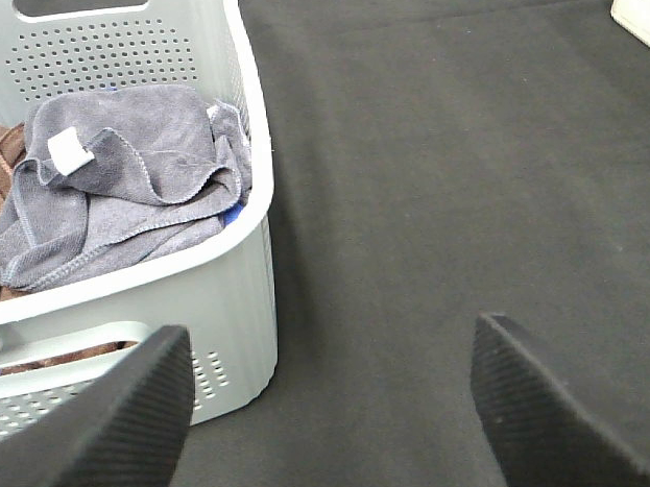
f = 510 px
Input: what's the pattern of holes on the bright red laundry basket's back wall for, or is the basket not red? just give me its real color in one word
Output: grey
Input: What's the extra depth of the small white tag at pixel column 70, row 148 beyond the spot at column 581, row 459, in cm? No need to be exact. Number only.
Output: 29
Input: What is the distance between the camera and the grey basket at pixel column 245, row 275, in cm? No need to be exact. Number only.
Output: 25
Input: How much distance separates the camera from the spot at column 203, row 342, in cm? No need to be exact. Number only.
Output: 27
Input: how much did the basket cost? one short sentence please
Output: i can't tell the basket's price from a photo.
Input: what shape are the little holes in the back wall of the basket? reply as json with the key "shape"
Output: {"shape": "round"}
